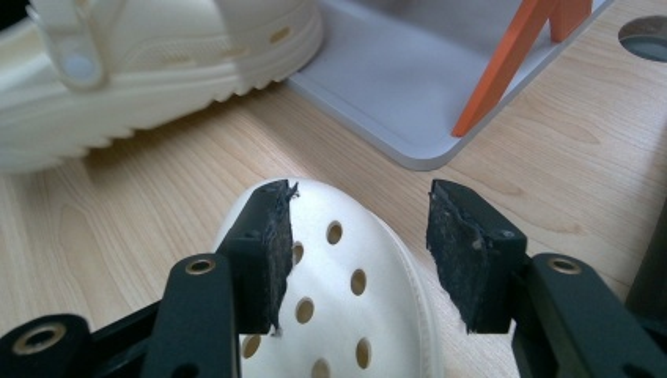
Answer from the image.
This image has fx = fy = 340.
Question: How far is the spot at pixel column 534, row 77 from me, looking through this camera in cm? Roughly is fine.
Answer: 24 cm

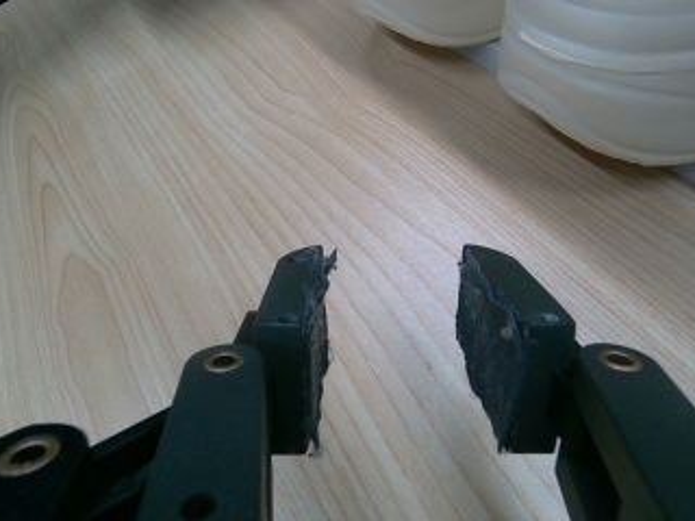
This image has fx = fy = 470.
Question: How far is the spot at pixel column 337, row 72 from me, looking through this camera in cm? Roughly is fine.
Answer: 23 cm

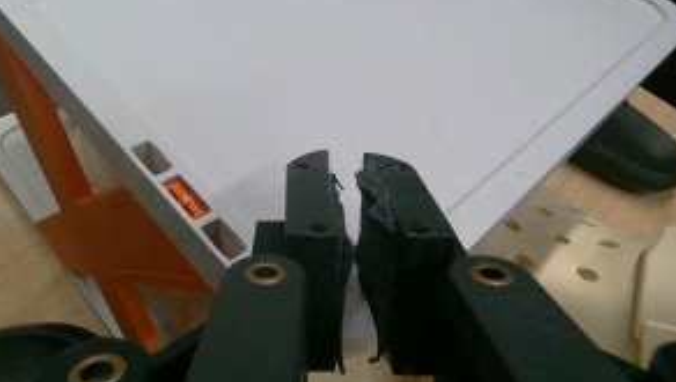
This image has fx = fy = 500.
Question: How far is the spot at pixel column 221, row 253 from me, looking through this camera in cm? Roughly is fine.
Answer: 9 cm

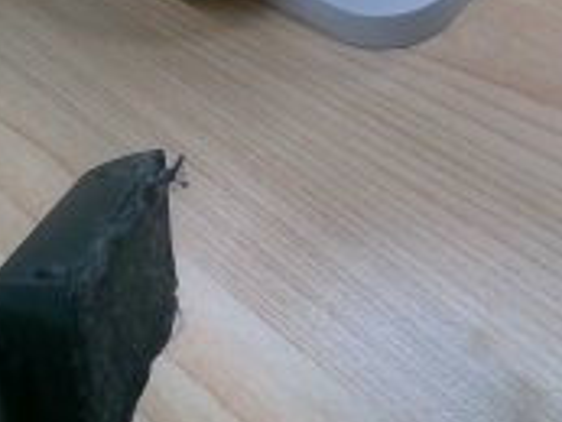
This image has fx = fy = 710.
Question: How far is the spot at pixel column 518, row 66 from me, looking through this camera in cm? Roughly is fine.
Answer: 18 cm

